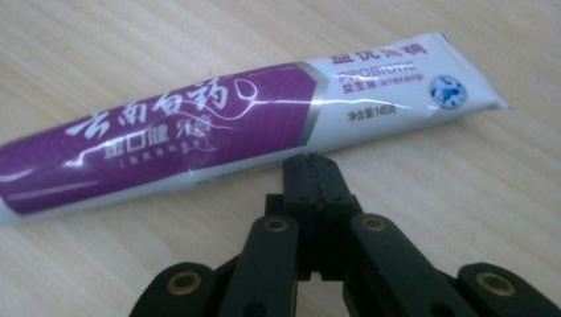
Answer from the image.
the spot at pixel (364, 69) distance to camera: 11.0 cm
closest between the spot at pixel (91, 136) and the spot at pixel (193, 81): the spot at pixel (91, 136)
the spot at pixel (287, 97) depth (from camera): 10.5 cm
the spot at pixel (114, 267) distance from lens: 12.4 cm
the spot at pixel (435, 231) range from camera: 12.2 cm
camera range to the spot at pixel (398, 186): 12.5 cm
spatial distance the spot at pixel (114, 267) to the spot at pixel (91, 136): 6.0 cm
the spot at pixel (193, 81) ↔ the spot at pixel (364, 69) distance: 7.5 cm
